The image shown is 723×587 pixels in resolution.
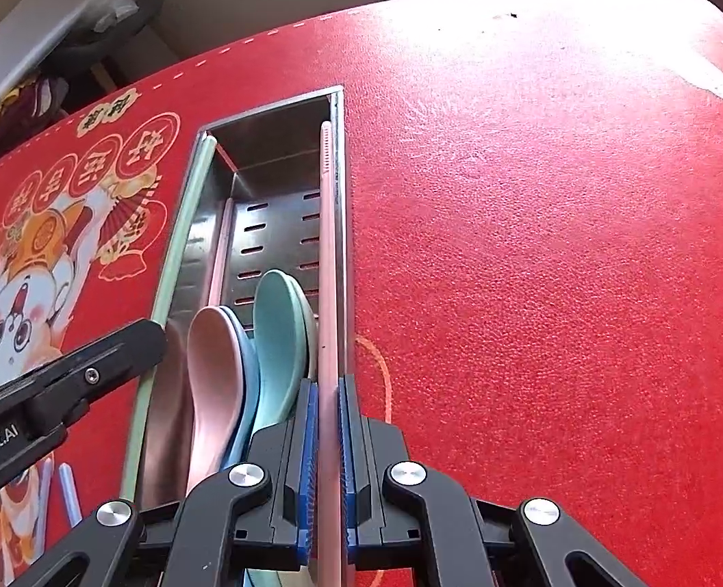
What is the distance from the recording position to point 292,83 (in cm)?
30.8

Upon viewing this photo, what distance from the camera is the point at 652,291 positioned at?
0.17m

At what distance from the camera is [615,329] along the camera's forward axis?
0.553 ft

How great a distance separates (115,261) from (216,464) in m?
0.19

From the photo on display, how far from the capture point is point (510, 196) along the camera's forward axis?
0.21 metres

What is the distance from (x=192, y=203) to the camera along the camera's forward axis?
218 mm

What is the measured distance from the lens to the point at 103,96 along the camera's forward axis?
0.85 metres

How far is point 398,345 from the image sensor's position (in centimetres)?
19.3

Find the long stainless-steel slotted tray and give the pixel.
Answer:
(344, 221)

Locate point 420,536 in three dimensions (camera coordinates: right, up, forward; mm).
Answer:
(12, -44, 67)

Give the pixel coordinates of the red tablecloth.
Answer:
(573,248)

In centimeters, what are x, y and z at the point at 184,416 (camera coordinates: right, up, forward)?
(-8.3, -5.9, 18.2)

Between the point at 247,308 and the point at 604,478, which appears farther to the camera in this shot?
the point at 247,308

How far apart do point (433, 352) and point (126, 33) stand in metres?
1.01

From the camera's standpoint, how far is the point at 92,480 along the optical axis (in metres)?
0.20

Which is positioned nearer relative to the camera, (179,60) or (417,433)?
(417,433)

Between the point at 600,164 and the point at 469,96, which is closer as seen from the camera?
the point at 600,164

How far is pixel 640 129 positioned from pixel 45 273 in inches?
18.43

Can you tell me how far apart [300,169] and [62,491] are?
262mm
